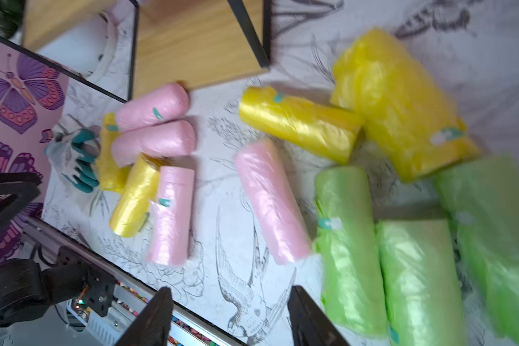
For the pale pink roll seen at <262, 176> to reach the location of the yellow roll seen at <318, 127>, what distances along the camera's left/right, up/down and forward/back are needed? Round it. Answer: right: 0.05 m, up: 0.05 m, back: 0.03 m
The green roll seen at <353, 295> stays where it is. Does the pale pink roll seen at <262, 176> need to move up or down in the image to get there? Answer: down
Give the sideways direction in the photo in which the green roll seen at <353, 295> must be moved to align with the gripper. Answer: left
